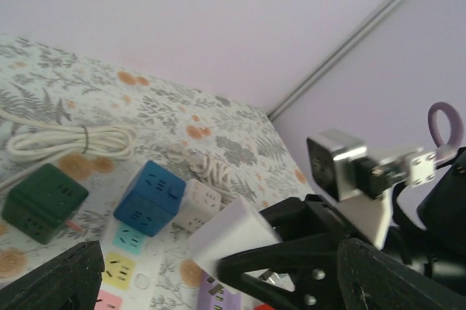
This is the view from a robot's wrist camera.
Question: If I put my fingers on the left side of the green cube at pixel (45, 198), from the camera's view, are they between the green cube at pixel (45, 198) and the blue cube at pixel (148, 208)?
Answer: No.

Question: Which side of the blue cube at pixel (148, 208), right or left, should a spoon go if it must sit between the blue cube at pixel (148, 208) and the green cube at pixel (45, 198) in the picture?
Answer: Left.

